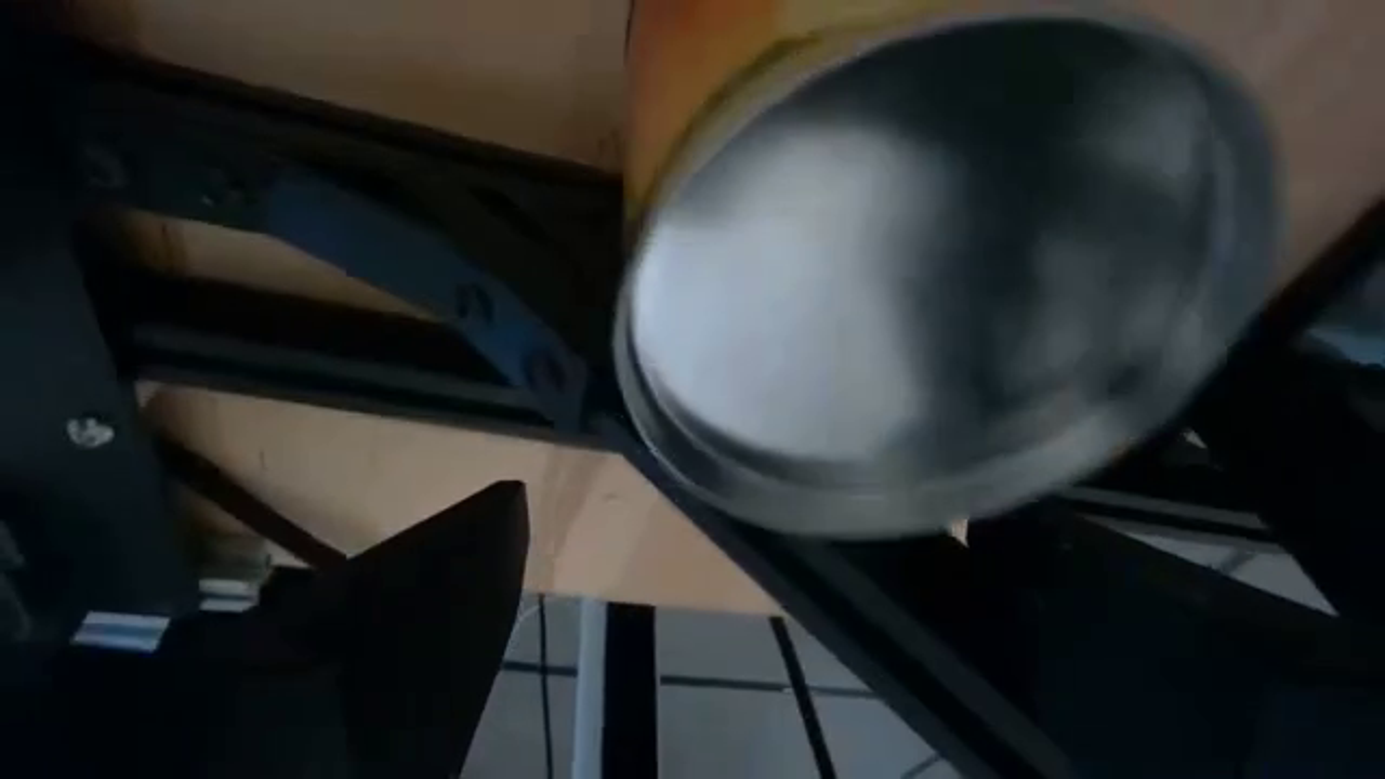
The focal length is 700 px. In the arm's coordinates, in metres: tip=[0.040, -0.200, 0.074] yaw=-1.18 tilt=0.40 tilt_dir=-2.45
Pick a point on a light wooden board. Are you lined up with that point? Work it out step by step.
Light wooden board: at (487, 68)
Spot straight below the gripper: (754, 489)
Gap right in the image ≈ -0.045 m
Gap up in the image ≈ 0.037 m
Image right, in the arm's axes = (cos(yaw), sin(yaw)) = (cos(-1.18), sin(-1.18)) = (0.381, -0.925)
Image up, in the arm's axes = (-sin(yaw), cos(yaw)) = (0.925, 0.381)
Move = gap right × image right + gap up × image up = -0.045 × (0.381, -0.925) + 0.037 × (0.925, 0.381) = (0.017, 0.056) m
New position = tip + move = (0.040, -0.200) + (0.017, 0.056) = (0.057, -0.144) m
Distance to move = √(0.017² + 0.056²) = 0.059 m
Lined up (within 0.02 m)? 0.059 ≥ 0.02, so no
